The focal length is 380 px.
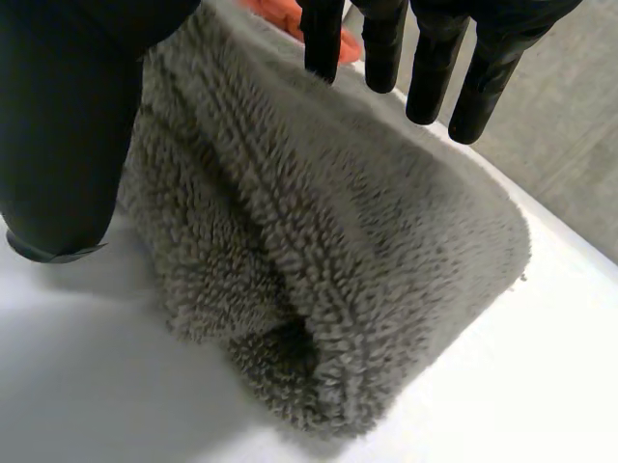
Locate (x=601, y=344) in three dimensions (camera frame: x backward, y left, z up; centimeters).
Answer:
(-25.6, -20.0, -7.9)

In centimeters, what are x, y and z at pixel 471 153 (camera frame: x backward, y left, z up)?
(-66.3, -29.0, 13.1)

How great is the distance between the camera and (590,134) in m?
0.587

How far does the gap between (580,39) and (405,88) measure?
11.80 inches

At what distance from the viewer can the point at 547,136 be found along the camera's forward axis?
0.625m

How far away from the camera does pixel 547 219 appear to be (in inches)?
21.52

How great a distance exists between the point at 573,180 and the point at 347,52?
415 mm

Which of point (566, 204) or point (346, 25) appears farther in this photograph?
point (346, 25)

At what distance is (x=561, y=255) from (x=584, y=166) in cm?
28.6

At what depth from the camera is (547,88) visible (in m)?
0.620

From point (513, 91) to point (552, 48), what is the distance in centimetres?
8.0

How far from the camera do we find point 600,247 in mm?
586

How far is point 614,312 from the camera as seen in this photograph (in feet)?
1.098

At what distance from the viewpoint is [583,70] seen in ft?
1.928

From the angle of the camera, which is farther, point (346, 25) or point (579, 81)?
point (346, 25)

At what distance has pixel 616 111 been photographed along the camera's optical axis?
22.22 inches

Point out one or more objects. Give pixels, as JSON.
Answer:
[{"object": "towel", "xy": [319, 261]}]
